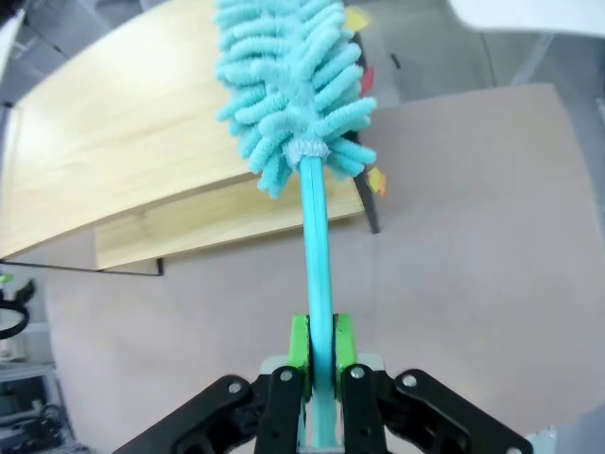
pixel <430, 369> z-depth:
454 mm.
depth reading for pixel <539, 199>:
420 mm.
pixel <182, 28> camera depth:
258 mm.
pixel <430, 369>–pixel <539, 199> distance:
302 mm.
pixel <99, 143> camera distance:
286 mm.
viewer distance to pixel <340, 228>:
532 mm.
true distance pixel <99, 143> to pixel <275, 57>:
225 mm.
